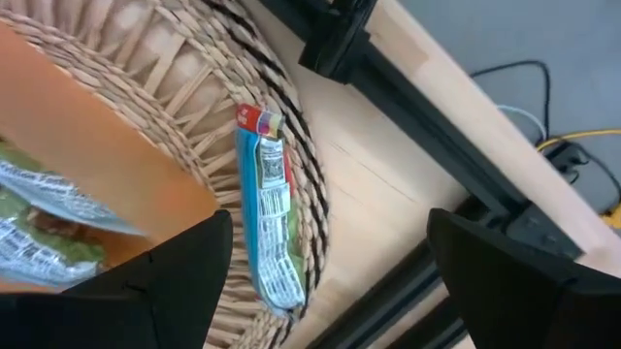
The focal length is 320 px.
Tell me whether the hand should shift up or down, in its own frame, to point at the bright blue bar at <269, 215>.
Down.
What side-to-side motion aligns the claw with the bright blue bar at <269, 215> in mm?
Left by 31 mm.
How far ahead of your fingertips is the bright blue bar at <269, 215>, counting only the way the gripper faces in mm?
51 mm.
